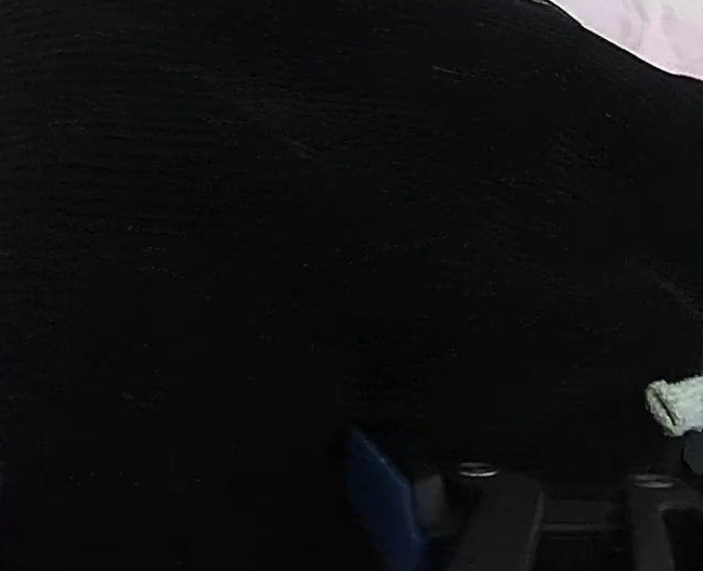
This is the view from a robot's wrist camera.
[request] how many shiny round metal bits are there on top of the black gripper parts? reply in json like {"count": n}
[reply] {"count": 2}
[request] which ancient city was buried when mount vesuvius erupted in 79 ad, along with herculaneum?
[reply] pompeii was buried in that eruption.
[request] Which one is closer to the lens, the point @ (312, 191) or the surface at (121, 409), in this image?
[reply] the surface at (121, 409)
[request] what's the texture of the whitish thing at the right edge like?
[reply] it looks fuzzy and rough, a bit like towelling.
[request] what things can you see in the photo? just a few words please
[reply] dark surface, pale pink item, fuzzy whitish object, blue piece, black gripper parts
